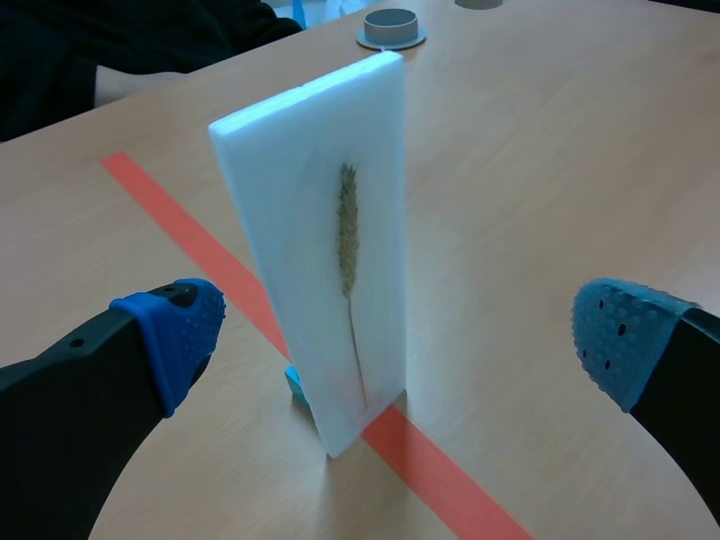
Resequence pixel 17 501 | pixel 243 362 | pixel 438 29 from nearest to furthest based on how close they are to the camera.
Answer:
pixel 17 501 → pixel 243 362 → pixel 438 29

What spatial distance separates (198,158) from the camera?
1.130 feet

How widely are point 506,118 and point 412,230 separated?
147 millimetres

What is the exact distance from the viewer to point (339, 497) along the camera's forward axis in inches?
6.93

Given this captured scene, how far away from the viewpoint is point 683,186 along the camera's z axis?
280 millimetres

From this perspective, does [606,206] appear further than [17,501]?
Yes

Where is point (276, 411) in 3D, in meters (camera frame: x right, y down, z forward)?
(-0.040, 0.061, 0.202)

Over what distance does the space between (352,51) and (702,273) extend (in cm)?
37.2

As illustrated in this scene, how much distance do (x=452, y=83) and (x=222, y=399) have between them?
1.077 feet

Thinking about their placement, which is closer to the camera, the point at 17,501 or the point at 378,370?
the point at 17,501

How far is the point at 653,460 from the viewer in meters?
0.176

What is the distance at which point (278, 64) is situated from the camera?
0.443 metres

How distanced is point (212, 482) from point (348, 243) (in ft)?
0.415

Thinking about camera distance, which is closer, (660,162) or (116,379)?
(116,379)

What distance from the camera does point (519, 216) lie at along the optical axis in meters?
0.273

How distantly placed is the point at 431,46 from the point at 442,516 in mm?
428

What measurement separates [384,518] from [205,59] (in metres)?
0.741

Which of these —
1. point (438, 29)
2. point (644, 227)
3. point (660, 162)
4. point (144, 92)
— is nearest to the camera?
point (644, 227)

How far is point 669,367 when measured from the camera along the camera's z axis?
8.0 cm

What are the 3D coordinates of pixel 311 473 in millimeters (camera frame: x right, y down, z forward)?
(-22, 81, 183)

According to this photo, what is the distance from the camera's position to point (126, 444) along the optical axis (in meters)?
0.082

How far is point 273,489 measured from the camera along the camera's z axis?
0.590ft

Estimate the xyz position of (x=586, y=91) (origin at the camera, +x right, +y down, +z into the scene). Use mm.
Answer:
(185, -155, 364)
